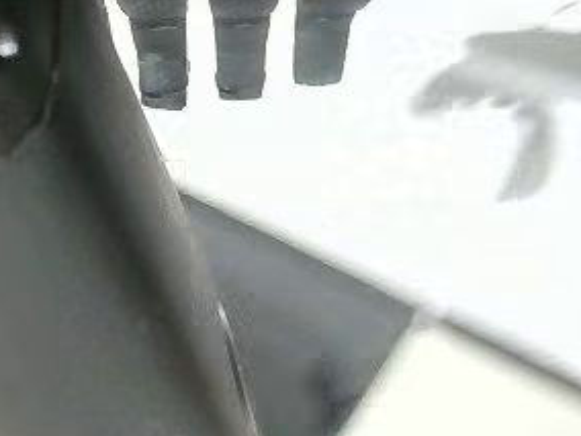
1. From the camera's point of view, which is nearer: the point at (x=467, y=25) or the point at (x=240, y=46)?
Should be the point at (x=240, y=46).
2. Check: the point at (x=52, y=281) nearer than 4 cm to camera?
nope
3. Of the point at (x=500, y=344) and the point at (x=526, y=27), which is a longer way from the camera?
The more distant is the point at (x=500, y=344).
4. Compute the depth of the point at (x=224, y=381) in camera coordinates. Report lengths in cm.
Approximately 10.1 cm.
